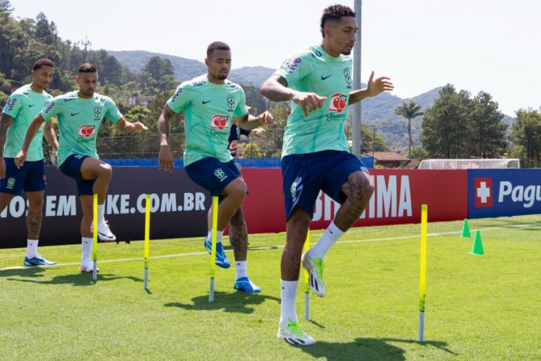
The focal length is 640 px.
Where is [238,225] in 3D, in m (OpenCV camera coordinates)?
(-0.31, 0.43, 6.12)

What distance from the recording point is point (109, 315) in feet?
15.2

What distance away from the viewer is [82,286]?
5939mm

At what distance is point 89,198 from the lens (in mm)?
7121

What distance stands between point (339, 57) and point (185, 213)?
7.53m

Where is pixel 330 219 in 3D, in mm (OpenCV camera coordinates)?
(1328, 858, 14062)

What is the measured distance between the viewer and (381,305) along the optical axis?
16.7 ft

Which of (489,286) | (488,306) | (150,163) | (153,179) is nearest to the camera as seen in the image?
(488,306)

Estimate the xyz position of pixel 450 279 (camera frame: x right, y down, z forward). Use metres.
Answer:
(1.84, 1.01, 6.53)

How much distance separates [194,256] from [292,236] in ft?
15.3

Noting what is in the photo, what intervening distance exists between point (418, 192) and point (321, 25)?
12.4 meters

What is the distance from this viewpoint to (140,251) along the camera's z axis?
374 inches

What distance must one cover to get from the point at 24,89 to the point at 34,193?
1.28 meters

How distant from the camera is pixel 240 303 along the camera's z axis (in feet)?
16.9

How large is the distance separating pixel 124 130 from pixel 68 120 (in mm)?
655

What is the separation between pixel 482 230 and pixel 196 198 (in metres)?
6.27

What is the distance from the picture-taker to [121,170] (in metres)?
10.7

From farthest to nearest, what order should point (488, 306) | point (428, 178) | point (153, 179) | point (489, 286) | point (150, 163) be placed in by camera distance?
point (150, 163) > point (428, 178) > point (153, 179) > point (489, 286) > point (488, 306)

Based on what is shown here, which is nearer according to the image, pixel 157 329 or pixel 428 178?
pixel 157 329

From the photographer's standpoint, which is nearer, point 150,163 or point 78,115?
point 78,115

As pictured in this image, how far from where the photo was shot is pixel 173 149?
3673 cm

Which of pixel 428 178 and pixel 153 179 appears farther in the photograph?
pixel 428 178

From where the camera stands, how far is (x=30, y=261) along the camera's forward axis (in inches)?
301
